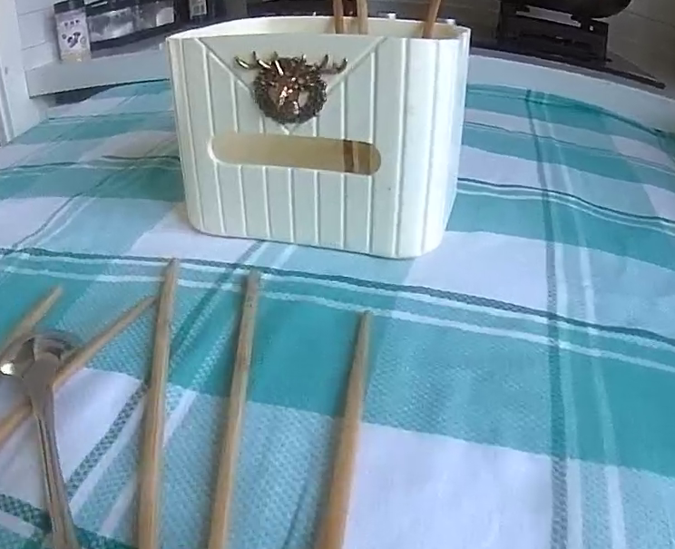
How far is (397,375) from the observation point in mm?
229

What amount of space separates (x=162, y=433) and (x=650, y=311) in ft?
0.84

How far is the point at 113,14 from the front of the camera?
882mm

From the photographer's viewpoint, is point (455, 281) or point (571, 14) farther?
point (571, 14)

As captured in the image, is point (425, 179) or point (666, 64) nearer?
point (425, 179)

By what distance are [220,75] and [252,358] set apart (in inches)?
6.11

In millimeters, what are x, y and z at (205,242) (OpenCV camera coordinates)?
(-79, -21, 333)

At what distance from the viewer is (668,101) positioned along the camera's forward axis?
0.62 metres

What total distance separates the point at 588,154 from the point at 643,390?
35.5 cm

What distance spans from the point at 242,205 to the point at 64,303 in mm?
115

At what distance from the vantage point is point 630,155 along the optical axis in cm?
53.7

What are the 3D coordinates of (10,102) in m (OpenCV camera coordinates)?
(-0.531, -0.325, 0.797)

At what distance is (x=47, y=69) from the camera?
81.5 centimetres

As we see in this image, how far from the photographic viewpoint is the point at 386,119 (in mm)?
275

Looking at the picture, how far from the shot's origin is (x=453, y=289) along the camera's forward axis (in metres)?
0.29

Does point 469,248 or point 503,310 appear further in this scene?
point 469,248

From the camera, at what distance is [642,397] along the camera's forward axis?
22.0cm

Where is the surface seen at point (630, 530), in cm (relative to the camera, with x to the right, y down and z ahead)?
(10.4, 8.2, 16.0)

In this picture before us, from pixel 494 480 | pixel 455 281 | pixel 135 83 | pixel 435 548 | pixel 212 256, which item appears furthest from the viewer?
pixel 135 83

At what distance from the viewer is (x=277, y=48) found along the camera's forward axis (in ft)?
0.88

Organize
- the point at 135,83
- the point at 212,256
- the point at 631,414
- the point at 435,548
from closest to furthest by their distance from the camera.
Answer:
1. the point at 435,548
2. the point at 631,414
3. the point at 212,256
4. the point at 135,83

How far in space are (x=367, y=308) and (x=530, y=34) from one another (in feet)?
2.55

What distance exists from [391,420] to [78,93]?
861 millimetres
